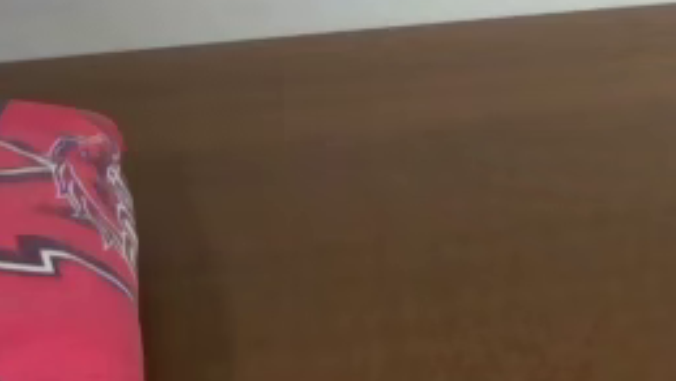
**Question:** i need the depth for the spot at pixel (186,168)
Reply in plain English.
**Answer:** The estimated depth of the spot at pixel (186,168) from the camera is 48.5 cm.

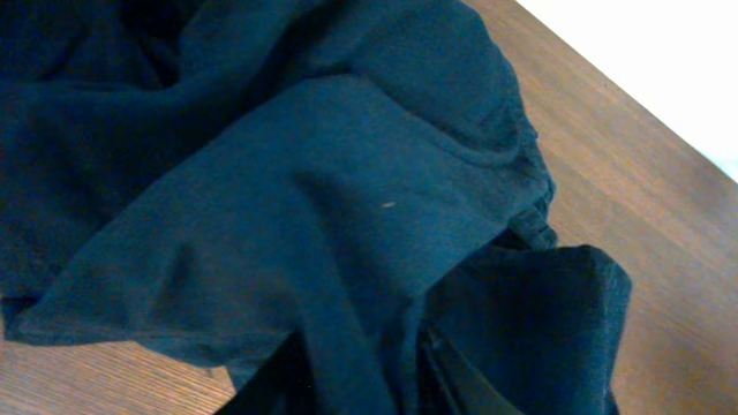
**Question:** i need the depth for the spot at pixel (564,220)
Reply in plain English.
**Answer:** The estimated depth of the spot at pixel (564,220) from the camera is 39.0 cm.

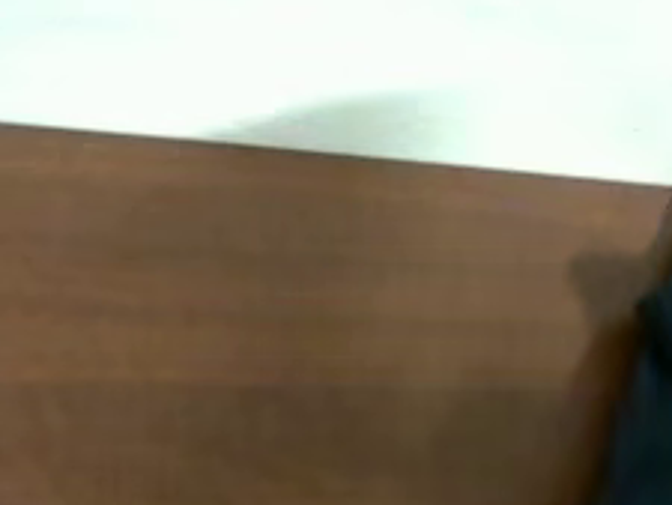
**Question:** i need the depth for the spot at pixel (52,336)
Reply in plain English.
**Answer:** The estimated depth of the spot at pixel (52,336) from the camera is 46.5 cm.

